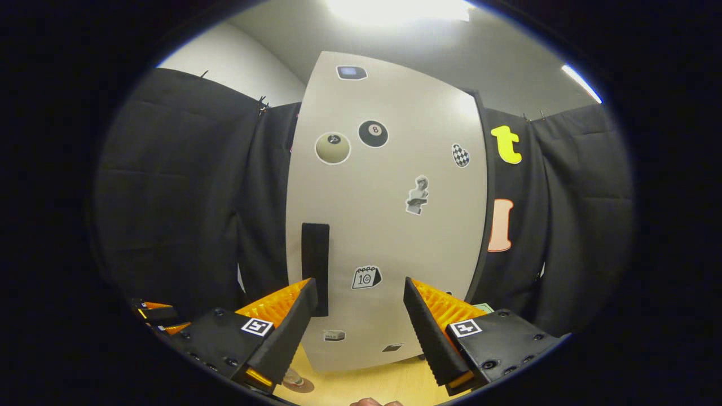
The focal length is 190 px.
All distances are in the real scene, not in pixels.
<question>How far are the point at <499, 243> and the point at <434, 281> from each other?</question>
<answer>Roughly 72.9 centimetres.</answer>
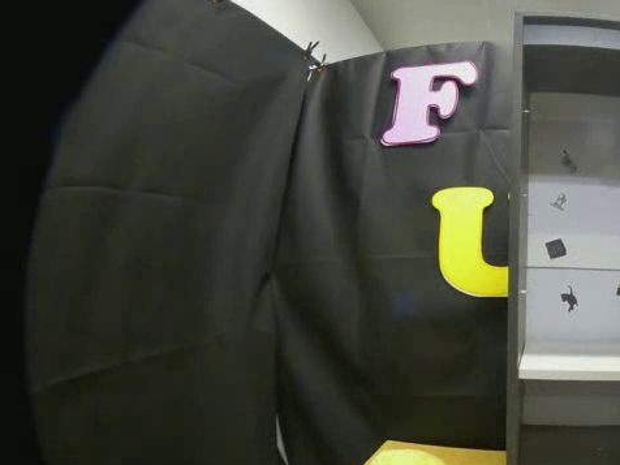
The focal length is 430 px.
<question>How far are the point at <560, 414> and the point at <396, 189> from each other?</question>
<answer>Roughly 76.7 centimetres.</answer>
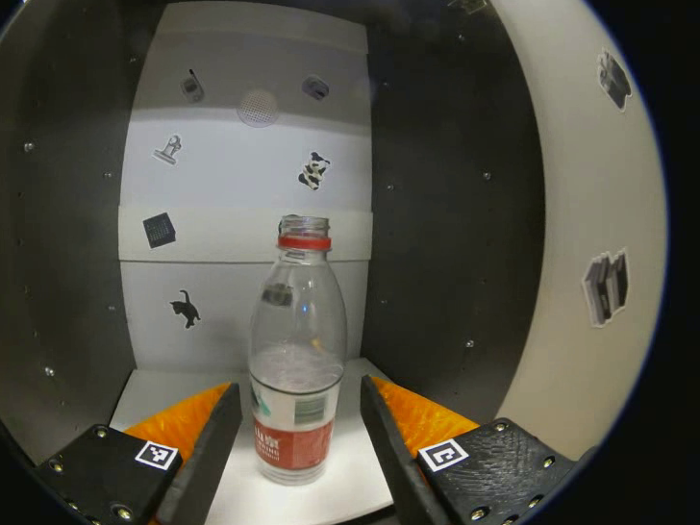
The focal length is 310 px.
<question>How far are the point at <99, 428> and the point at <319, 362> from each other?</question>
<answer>Roughly 11.6 centimetres.</answer>
